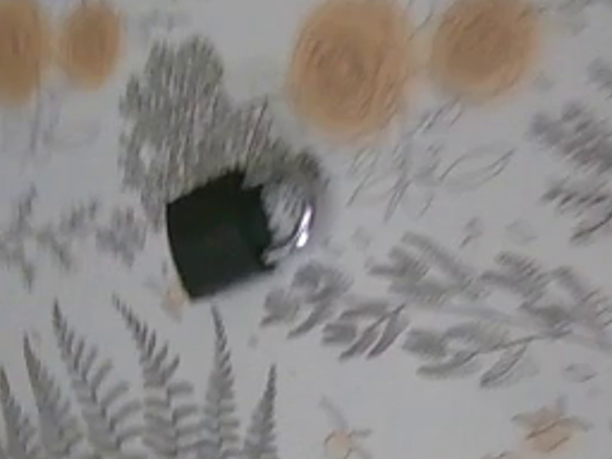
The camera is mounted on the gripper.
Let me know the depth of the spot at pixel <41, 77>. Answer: 0.340 m
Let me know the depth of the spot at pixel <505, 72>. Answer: 0.229 m
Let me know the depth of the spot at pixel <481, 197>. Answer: 0.233 m
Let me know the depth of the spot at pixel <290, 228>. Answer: 0.271 m
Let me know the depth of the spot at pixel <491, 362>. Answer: 0.231 m
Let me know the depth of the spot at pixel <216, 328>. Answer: 0.289 m
